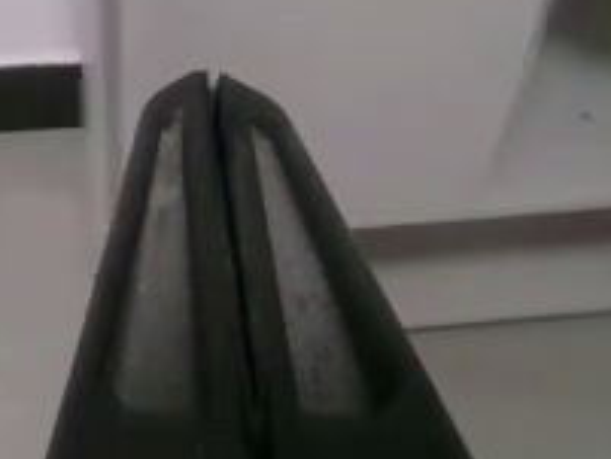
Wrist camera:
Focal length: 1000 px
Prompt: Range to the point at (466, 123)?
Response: Approx. 66.0cm.

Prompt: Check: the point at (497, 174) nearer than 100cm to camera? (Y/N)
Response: Y.

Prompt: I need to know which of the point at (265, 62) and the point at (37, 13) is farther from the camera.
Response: The point at (37, 13).

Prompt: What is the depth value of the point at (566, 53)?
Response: Approx. 85.9cm.

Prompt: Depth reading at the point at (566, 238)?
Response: Approx. 87.1cm.

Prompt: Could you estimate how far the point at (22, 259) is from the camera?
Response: Approx. 82.0cm.

